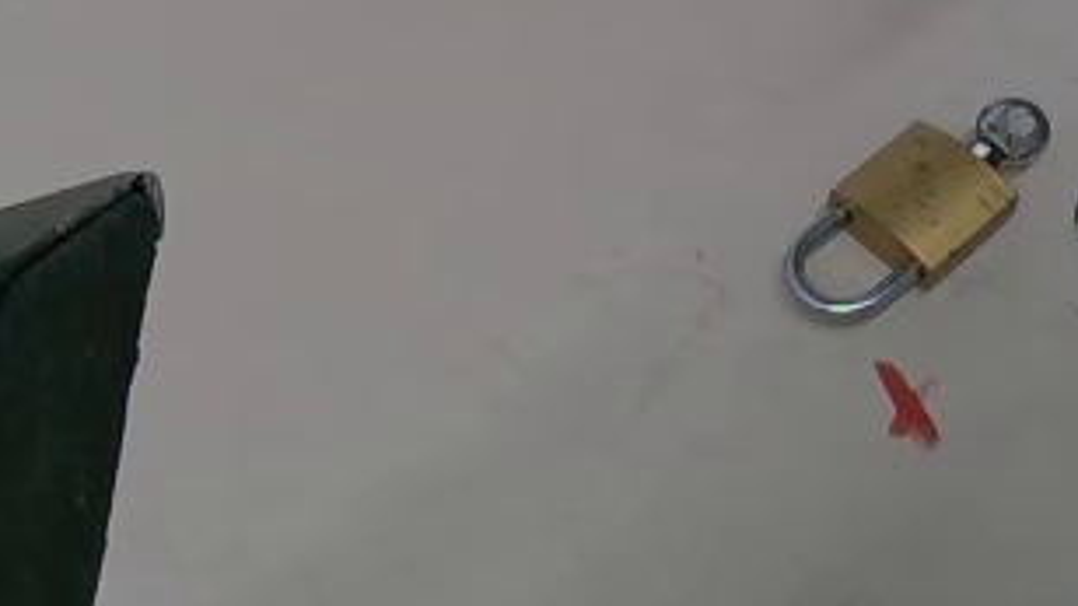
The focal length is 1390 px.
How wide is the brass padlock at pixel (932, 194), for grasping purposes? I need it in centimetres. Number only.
2.2
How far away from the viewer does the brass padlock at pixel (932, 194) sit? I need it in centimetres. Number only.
22.6
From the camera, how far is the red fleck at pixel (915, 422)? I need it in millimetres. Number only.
208
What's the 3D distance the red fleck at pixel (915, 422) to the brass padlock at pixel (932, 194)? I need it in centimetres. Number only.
3.9
